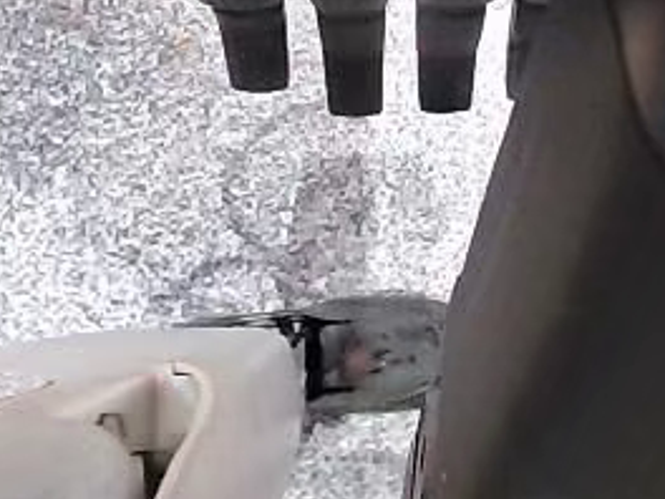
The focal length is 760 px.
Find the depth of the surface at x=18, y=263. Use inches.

19.3 in

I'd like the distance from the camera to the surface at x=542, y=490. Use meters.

0.070 m

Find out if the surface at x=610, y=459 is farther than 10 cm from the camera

no

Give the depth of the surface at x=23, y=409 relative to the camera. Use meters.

0.162 m

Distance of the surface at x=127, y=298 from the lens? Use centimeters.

48.8 cm

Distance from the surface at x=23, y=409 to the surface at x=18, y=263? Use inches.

13.9 in

